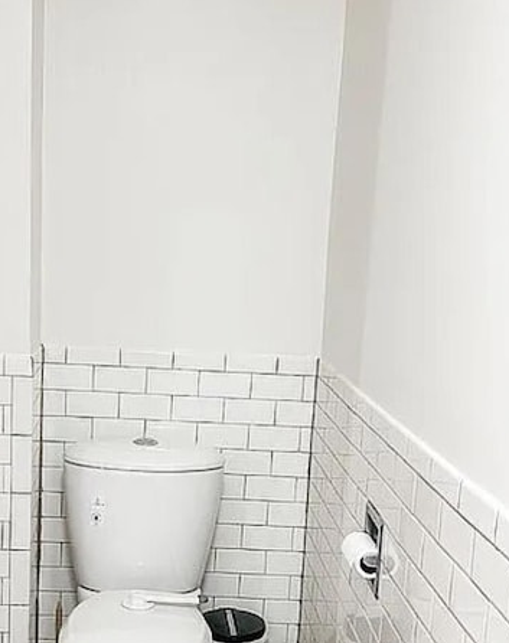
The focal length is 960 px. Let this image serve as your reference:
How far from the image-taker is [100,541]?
240cm

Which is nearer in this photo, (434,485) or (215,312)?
(434,485)

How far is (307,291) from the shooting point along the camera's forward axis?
264cm

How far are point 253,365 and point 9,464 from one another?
28.2 inches

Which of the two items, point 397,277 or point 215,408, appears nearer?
point 397,277

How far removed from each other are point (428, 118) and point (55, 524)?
1.53 meters

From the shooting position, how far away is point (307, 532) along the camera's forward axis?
105 inches

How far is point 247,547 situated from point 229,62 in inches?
51.9

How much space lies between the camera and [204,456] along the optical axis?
8.08 ft

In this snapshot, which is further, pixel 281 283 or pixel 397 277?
pixel 281 283

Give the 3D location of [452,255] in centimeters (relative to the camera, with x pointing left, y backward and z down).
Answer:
(-31, -155, -10)

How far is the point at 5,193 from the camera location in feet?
7.48

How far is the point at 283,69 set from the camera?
2574 millimetres

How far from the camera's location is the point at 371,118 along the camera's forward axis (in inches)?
86.2

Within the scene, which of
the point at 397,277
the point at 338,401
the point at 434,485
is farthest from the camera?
the point at 338,401

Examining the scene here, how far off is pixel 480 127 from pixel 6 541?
1562 millimetres

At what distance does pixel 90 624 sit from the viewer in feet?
6.98

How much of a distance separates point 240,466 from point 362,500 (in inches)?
27.5

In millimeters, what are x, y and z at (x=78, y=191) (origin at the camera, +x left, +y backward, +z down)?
(463, -2539, -340)

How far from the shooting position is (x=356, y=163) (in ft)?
7.62

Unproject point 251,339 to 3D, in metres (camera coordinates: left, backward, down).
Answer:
(0.01, -2.64, 0.05)

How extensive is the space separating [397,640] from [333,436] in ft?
2.45

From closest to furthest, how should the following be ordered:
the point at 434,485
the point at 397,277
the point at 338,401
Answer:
the point at 434,485, the point at 397,277, the point at 338,401
